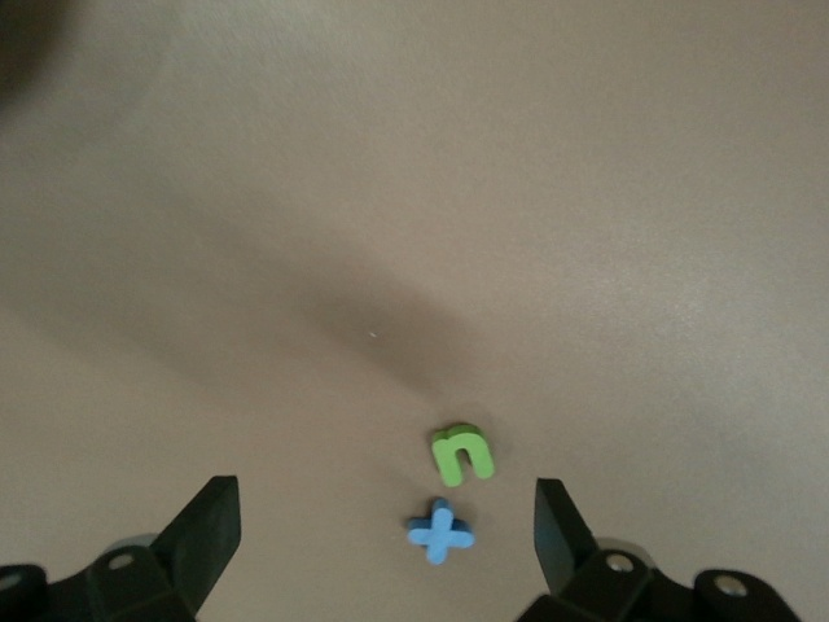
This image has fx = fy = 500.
(1) Does the green letter at column 464, row 437 appear on the left or right relative to the tool tip? Reply in plain English.
Solution: To bring the tool in line with the green letter at column 464, row 437, nudge it right.
(2) how much further does the gripper need to advance to be level with the green letter at column 464, row 437
In metres, please. No need to be exact. Reply in plain English.
Solution: Looking down the gripper's axis, the fingertips are behind the green letter at column 464, row 437 by 0.05 metres.
